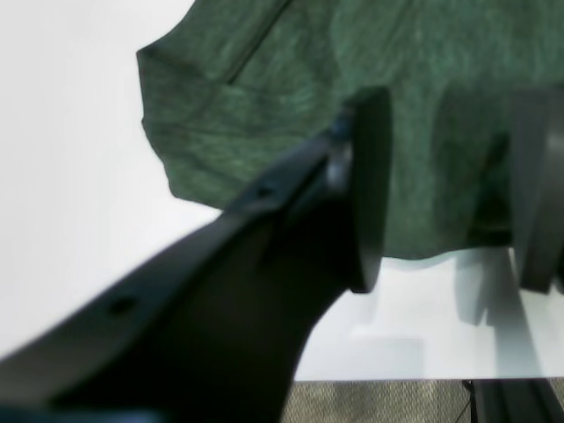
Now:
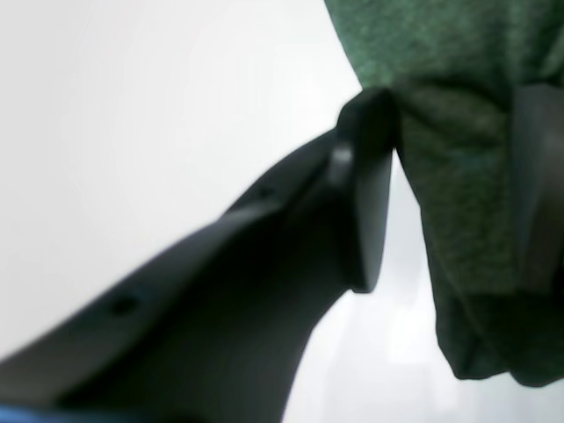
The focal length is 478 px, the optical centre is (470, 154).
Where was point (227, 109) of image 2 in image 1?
[132, 4]
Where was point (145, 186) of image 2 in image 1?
[36, 52]
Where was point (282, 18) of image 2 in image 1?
out of view
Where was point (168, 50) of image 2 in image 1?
out of view
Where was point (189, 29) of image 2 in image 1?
out of view
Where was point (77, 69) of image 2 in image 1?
out of view
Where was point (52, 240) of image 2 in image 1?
out of view
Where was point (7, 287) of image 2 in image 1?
out of view
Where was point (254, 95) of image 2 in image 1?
out of view
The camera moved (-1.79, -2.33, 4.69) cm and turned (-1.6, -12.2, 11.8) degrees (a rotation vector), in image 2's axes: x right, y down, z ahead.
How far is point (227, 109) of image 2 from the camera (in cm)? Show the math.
Match in image 1: (132, 4)
Lens distortion: small
Without the rotation = (132, 4) rotated by (1.6, 12.2, -11.8) degrees = (243, 63)
Shift in y = 63 − 109 = -46 px
Pixels from centre = 63 − 154 = -91 px
Depth = (focal length × move down − pixels from centre × move ahead) ÷ shift = (478 × (-2.33) − (-91) × 4.69) ÷ (-46) = (-1113.74 − (-426.79)) ÷ (-46) = -686.95 ÷ (-46) = 14.9 cm
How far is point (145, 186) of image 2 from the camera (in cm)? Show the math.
Match in image 1: (36, 52)
Lens distortion: too large to triangulate
Depth by eye ≈ 15.4 cm
